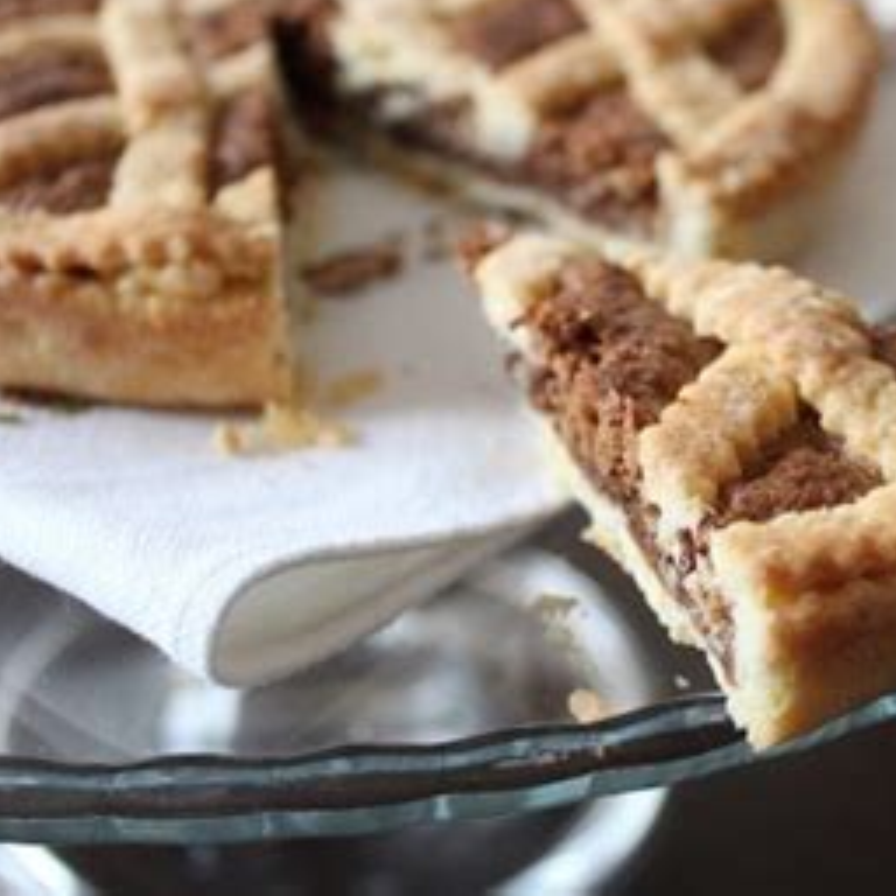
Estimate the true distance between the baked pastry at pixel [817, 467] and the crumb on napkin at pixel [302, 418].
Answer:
Approximately 0.104m.
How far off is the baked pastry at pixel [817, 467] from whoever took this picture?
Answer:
Approximately 0.532m.
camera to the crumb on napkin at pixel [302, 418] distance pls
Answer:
Approximately 0.592m.
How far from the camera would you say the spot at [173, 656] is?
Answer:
Approximately 0.531m.
